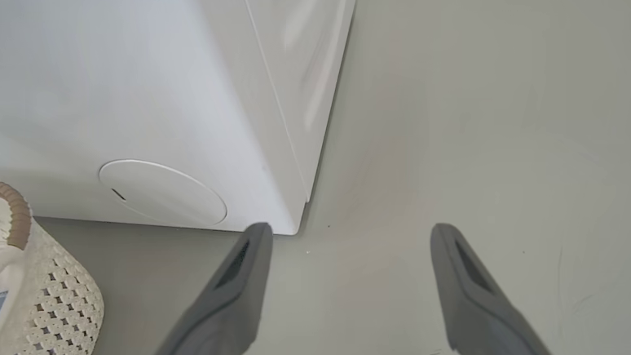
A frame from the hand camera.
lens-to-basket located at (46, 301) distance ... 0.303 meters.
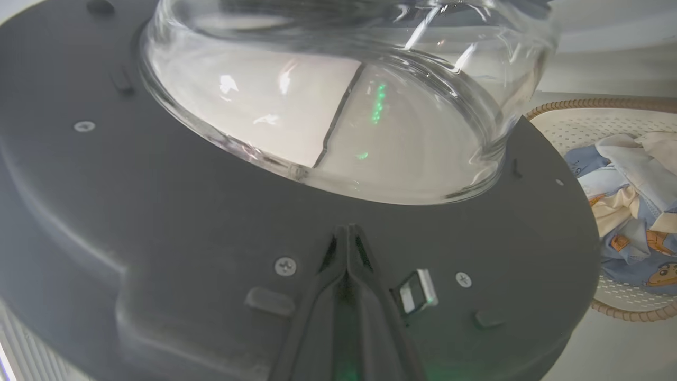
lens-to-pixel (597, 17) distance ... 0.241 meters.
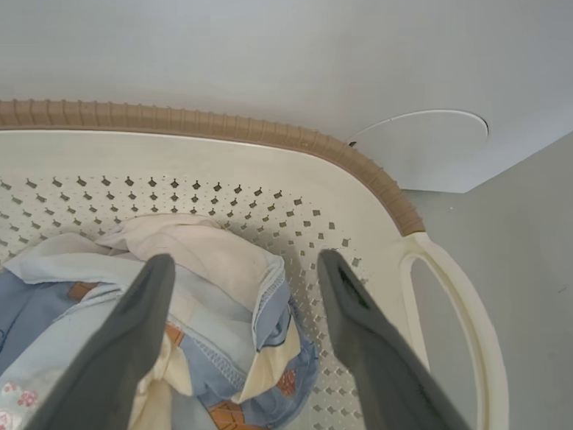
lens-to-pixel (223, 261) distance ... 0.221 meters.
